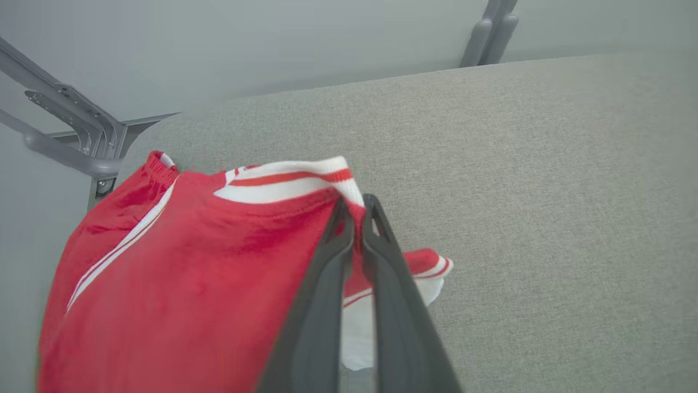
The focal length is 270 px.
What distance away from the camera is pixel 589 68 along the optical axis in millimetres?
366

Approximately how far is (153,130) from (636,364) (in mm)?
606

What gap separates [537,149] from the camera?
0.991 feet

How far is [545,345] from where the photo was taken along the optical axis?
229 mm

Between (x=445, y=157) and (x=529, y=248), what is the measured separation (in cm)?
12.5

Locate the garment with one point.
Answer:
[191, 273]

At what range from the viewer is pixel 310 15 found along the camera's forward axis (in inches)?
20.87

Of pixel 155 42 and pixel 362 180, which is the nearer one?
pixel 362 180

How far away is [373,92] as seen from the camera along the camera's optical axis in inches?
14.43

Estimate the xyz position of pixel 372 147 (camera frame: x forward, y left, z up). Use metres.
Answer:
(0.315, -0.029, 0.048)

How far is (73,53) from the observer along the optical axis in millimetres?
525

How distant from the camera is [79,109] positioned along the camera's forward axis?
26.20 inches

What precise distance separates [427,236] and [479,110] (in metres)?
0.181

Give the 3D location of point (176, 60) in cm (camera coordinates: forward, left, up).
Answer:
(57.8, 38.2, 28.3)

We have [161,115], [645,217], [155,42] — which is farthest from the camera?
[161,115]

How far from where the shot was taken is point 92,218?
0.293 metres

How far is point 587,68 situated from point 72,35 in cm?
90.8
